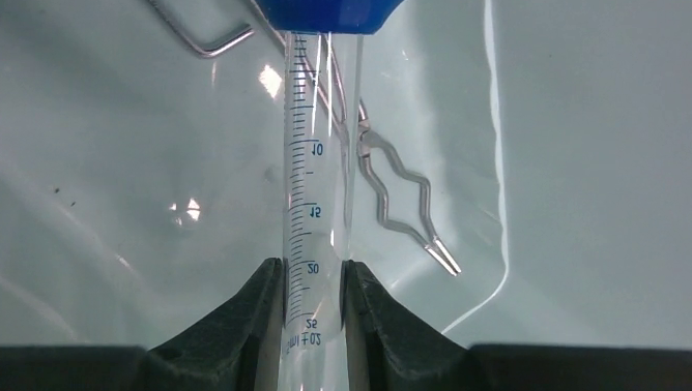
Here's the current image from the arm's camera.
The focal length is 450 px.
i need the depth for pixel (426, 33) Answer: Approximately 204 millimeters.
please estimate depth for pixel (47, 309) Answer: It's 178 millimeters away.
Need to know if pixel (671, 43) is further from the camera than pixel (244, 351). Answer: yes
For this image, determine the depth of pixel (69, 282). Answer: Depth: 177 millimeters.
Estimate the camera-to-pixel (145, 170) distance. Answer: The depth is 172 millimeters.
